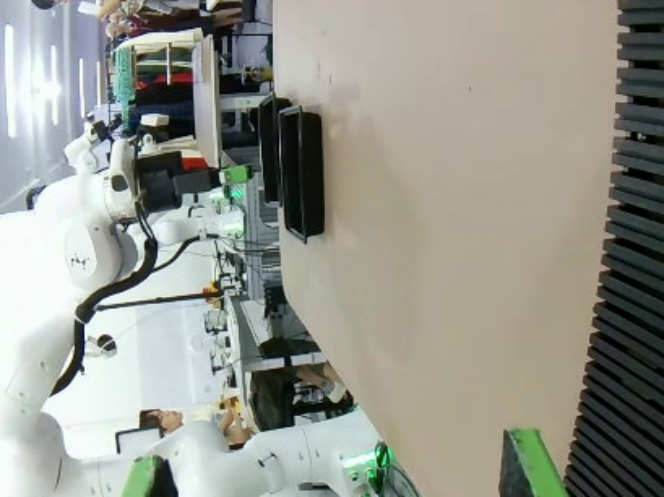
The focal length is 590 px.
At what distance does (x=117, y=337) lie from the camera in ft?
9.498

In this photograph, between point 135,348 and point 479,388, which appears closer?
point 479,388

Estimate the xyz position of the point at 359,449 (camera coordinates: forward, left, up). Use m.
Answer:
(1.046, -0.049, -0.370)

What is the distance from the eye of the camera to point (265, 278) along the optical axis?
8.882 ft

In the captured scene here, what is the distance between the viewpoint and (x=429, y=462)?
53.2cm

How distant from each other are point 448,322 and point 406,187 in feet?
0.436

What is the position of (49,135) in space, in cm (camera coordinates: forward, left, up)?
(575.5, 301.5, 124.9)

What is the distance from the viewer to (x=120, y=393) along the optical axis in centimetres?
319.1

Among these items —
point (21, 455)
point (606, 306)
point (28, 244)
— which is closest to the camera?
point (606, 306)

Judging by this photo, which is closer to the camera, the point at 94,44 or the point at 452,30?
the point at 452,30

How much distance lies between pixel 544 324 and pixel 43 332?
0.841 meters

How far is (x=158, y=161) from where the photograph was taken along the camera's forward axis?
33.54 inches

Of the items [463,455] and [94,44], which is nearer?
[463,455]

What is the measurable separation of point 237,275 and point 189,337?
1.277 ft

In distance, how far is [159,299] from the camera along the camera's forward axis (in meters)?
2.890

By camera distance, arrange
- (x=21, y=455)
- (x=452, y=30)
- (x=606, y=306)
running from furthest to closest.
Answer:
(x=21, y=455) → (x=452, y=30) → (x=606, y=306)

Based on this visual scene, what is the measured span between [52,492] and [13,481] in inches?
3.19

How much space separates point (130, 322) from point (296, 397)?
103.1 cm

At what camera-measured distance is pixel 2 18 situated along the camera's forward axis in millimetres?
4132

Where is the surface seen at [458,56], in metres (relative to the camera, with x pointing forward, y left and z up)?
(0.413, -0.091, 0.143)

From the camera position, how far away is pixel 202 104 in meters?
2.732

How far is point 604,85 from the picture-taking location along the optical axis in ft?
0.888

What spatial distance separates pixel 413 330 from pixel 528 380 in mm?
191
